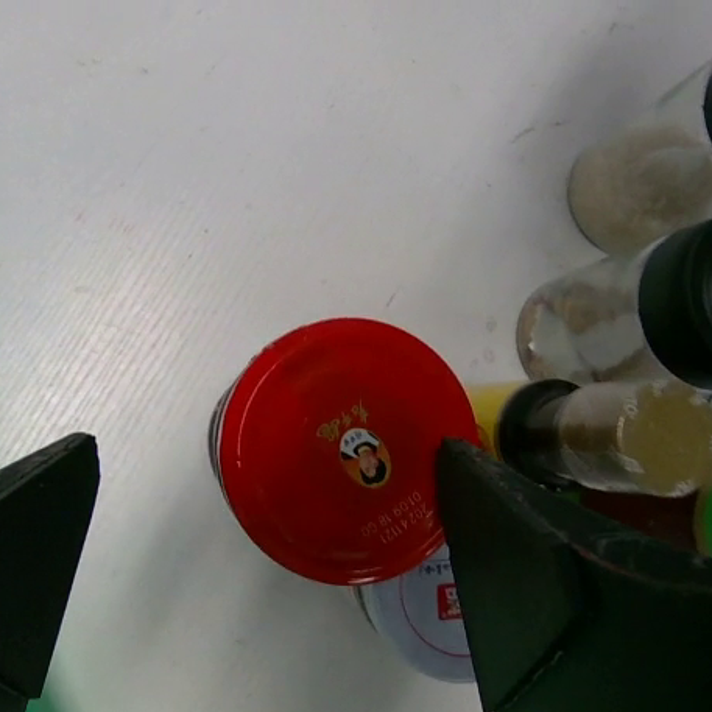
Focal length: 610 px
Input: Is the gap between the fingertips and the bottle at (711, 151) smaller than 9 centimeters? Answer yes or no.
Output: no
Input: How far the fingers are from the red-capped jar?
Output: 1.8 centimeters
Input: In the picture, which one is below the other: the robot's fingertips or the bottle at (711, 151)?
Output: the robot's fingertips
